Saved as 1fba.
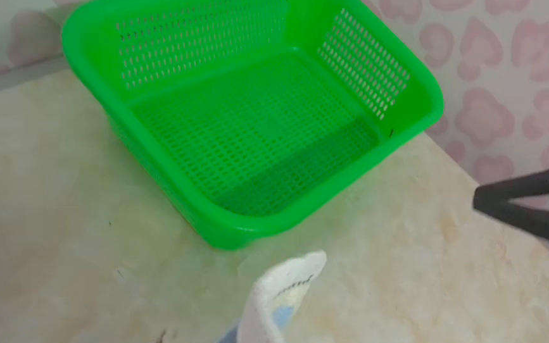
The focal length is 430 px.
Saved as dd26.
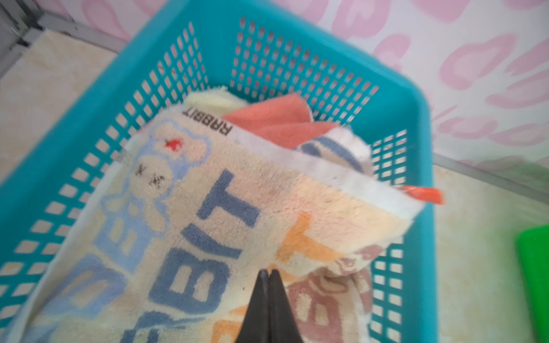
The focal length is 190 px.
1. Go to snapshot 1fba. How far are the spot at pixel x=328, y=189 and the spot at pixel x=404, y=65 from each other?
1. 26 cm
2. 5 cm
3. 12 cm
1. 26 cm
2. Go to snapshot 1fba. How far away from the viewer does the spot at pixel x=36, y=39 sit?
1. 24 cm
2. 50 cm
2. 50 cm
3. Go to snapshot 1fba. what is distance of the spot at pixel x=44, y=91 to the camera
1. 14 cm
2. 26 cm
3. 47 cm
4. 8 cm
3. 47 cm
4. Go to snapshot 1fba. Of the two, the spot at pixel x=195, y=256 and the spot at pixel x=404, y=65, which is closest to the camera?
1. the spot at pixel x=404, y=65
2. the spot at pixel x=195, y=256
2. the spot at pixel x=195, y=256
